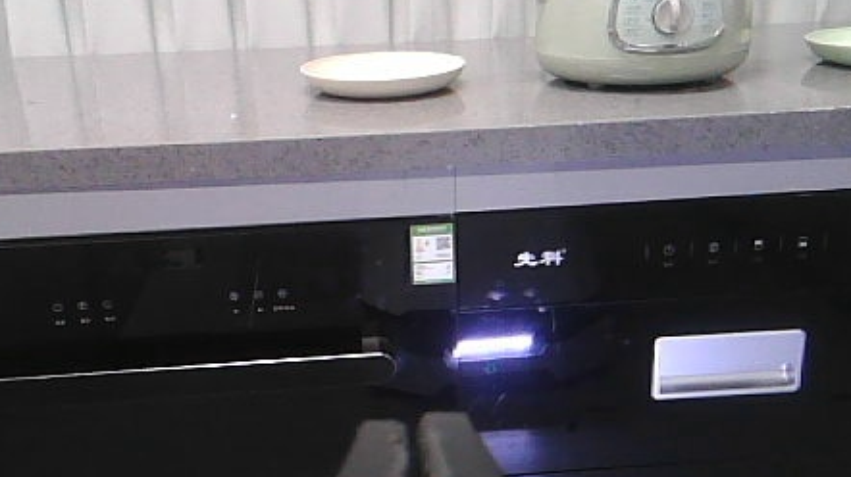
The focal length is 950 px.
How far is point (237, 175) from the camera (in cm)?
93.6
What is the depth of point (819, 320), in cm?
104.1
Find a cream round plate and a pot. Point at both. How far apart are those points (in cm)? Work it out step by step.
Cream round plate: pixel (330, 75), depth ~ 117.4 cm
Pot: pixel (634, 22), depth ~ 100.9 cm
Offset across the image ~ 33.6 cm
Depth offset = 117.4 - 100.9 = 16.5 cm
Straight-line distance = sqrt(offset across the image**2 + depth offset**2) = sqrt(33.6**2 + 16.5**2) = 37.4 cm
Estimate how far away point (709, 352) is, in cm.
104.6
